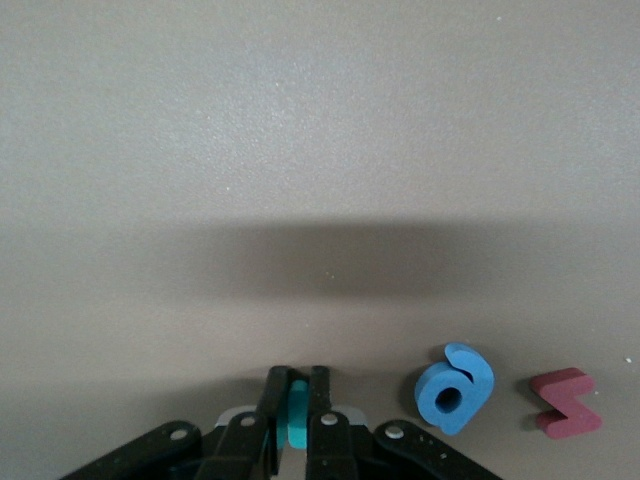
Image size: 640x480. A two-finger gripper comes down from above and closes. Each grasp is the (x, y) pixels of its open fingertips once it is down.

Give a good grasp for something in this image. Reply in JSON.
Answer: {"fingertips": [[507, 411], [616, 388]]}

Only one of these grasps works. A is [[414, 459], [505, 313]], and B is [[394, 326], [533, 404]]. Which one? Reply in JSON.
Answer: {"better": "A", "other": "blocked"}

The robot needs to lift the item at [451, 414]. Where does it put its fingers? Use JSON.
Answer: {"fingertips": [[405, 354], [497, 414]]}

